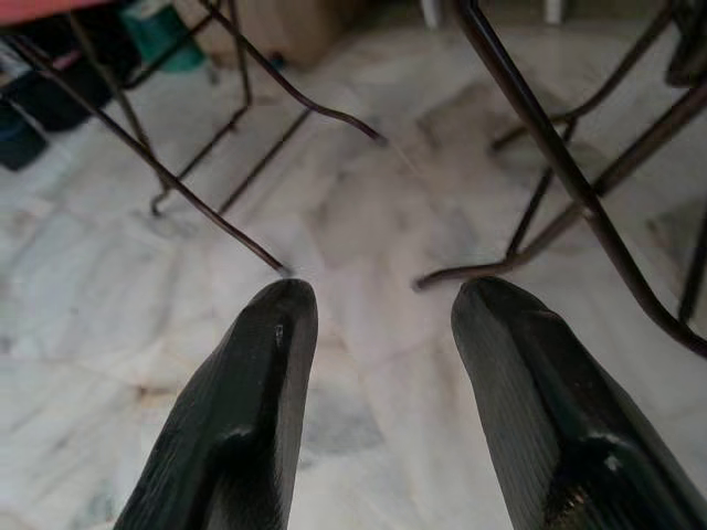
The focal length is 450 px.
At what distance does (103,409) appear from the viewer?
101.9cm

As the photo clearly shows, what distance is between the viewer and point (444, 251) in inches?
38.05

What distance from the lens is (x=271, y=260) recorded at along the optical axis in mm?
1082

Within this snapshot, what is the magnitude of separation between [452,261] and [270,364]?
0.91 meters

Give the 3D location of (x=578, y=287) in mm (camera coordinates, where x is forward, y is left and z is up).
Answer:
(843, -420, -43)

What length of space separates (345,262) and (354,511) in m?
0.51

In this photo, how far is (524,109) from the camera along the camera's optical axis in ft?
1.57

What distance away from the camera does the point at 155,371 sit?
1.03 meters

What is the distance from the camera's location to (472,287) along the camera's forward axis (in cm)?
9.6

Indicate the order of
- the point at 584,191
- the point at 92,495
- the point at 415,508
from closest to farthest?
1. the point at 584,191
2. the point at 415,508
3. the point at 92,495

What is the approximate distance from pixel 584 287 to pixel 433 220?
1.139ft

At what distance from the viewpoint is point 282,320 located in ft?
0.24

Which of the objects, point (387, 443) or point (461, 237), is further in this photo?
point (461, 237)

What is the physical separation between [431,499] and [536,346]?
0.75 m

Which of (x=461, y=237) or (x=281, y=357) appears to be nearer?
(x=281, y=357)

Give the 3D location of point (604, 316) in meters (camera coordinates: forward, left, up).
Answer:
(0.807, -0.451, -0.094)

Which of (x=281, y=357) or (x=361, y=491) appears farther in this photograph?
(x=361, y=491)

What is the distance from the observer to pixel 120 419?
0.99 metres

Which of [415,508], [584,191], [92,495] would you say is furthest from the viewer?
[92,495]

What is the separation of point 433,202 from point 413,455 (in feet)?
1.86

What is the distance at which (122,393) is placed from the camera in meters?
1.03

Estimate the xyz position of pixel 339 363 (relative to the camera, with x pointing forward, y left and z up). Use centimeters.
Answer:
(90.2, 3.3, -20.0)

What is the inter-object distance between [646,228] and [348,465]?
0.72 metres
